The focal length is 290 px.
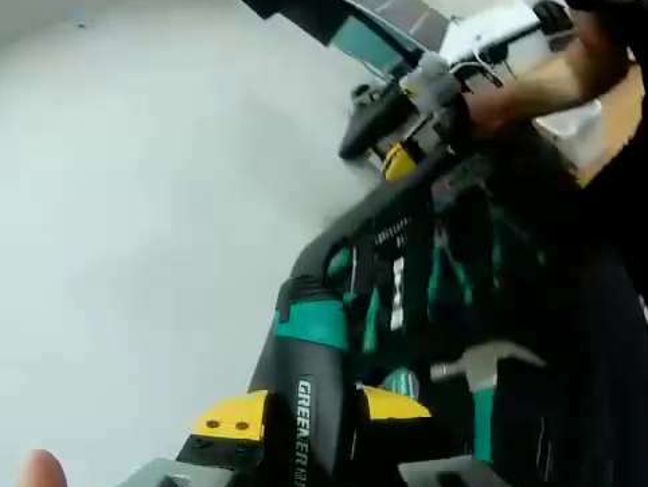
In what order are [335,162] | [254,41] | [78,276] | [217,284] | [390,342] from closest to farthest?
[390,342] < [78,276] < [217,284] < [335,162] < [254,41]

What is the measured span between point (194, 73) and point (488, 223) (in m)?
1.271

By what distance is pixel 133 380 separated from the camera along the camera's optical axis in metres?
0.433

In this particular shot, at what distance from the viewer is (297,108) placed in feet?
4.369

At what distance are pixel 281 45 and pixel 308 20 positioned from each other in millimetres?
1064

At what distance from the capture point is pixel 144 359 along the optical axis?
471 mm

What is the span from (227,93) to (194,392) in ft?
3.699

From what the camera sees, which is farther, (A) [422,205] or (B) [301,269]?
(B) [301,269]

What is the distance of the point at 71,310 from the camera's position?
40.5 cm

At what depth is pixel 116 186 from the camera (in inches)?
23.44

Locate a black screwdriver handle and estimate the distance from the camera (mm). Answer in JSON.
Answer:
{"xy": [303, 408], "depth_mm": 91}

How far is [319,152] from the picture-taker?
124.3 centimetres

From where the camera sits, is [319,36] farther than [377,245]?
Yes

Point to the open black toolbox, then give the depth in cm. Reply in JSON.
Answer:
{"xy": [502, 334], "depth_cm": 18.6}

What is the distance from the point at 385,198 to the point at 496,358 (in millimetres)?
414

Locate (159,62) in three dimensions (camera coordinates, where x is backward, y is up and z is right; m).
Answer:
(-0.909, 0.818, -0.697)

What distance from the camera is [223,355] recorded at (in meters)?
0.595

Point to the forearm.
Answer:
(542, 71)

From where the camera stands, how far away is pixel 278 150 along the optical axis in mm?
1079

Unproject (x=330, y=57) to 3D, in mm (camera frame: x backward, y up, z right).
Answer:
(-2138, 1656, 80)
